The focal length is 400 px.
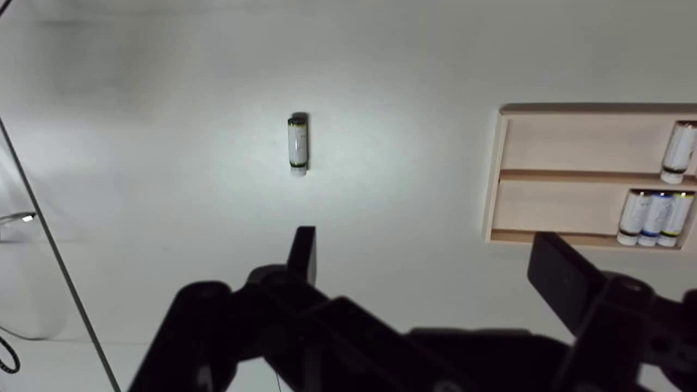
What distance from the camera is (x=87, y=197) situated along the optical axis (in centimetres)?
61.8

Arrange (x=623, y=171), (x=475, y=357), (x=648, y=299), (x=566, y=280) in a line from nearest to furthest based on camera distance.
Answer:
(x=475, y=357)
(x=648, y=299)
(x=566, y=280)
(x=623, y=171)

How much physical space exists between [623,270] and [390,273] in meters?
0.338

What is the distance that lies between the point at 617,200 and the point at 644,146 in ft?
0.253

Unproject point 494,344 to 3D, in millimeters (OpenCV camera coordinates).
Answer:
(33, 34, 93)

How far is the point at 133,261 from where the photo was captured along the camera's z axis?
26.08 inches

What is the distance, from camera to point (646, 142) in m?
0.498

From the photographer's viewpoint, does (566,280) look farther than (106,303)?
No

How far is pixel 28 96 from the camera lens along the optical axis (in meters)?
0.556

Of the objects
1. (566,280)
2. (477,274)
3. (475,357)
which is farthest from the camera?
(477,274)

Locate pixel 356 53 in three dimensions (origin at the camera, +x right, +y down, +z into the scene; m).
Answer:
(0.008, -0.179, 0.495)

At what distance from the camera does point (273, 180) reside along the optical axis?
0.578 meters

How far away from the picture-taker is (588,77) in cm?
48.0

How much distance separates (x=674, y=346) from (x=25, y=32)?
705mm

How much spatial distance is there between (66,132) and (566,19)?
2.209ft

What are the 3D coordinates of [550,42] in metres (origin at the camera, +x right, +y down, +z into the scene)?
(0.234, -0.182, 0.468)

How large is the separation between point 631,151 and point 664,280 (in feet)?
0.728

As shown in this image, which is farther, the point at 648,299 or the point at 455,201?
the point at 455,201

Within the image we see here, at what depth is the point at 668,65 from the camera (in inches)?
18.33

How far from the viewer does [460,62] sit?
487mm

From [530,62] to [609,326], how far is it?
1.514 feet

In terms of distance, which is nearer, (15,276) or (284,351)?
(284,351)

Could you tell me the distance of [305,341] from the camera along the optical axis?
0.313ft
